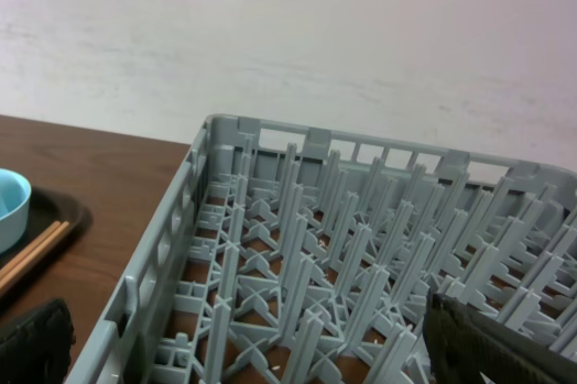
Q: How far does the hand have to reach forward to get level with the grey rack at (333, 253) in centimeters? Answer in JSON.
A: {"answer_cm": 24.5}
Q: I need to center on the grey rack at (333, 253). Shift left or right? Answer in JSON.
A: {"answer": "right"}
